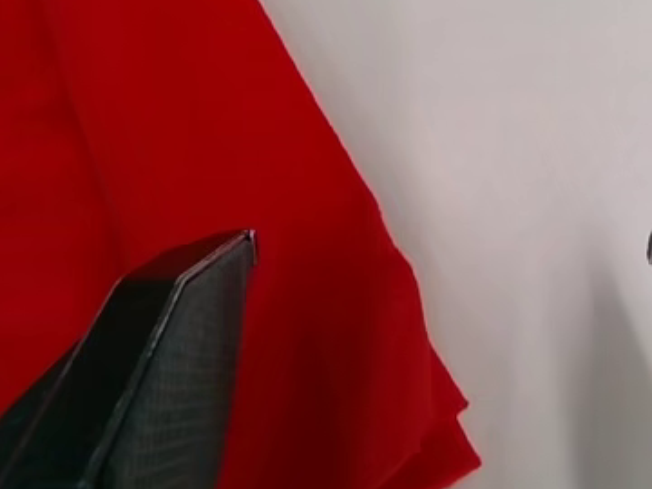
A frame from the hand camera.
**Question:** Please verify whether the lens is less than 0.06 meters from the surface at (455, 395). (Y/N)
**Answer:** N

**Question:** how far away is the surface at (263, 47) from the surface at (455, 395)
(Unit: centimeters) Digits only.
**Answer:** 7.3

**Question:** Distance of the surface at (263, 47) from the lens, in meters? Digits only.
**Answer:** 0.135

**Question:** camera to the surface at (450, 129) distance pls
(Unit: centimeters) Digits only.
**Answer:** 12.8

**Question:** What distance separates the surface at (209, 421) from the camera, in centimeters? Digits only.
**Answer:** 8.2

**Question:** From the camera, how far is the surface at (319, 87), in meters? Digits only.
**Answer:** 0.134

